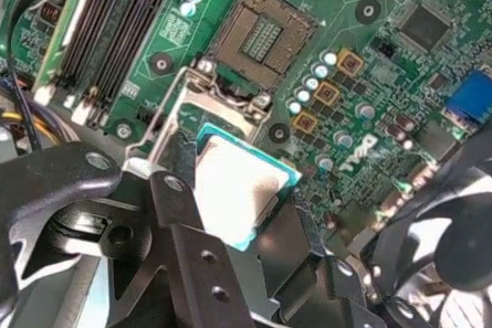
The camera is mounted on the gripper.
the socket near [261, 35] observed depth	22.0 cm
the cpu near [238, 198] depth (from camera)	15.1 cm
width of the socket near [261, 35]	4.1 cm
